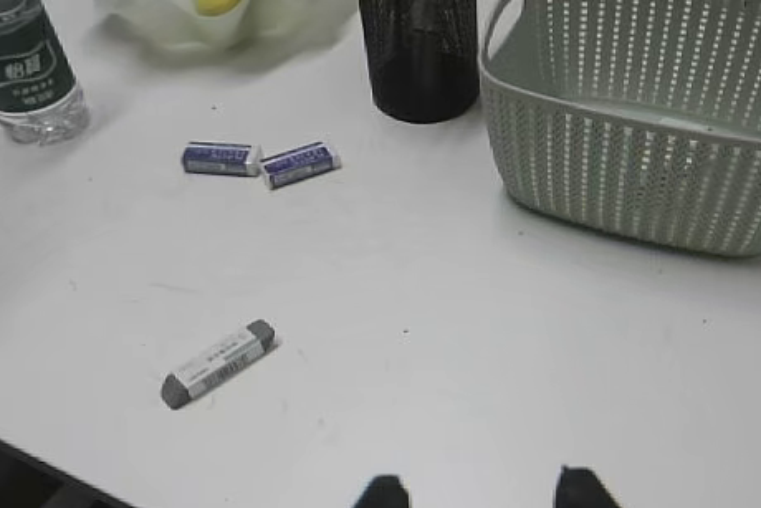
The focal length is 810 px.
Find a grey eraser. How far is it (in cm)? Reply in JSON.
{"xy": [217, 364], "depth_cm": 42.6}
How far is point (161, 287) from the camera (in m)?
0.47
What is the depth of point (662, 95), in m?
0.55
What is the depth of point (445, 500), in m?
0.38
